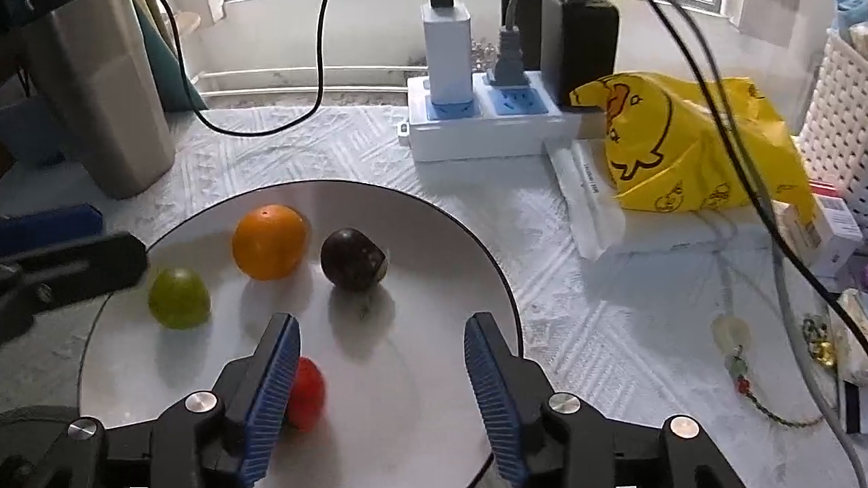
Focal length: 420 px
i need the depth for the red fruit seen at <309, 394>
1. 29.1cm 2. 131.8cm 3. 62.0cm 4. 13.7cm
4.
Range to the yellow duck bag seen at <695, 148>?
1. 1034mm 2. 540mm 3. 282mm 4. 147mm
4.
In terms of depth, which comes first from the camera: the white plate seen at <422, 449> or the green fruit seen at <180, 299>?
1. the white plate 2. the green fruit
1.
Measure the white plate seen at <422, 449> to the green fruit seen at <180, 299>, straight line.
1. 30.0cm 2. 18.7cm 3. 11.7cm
3.
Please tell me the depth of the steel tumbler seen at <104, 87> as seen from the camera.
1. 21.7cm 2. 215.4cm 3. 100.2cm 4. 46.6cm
1.
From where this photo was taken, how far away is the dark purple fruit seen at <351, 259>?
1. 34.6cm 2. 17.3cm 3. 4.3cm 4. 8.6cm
2.
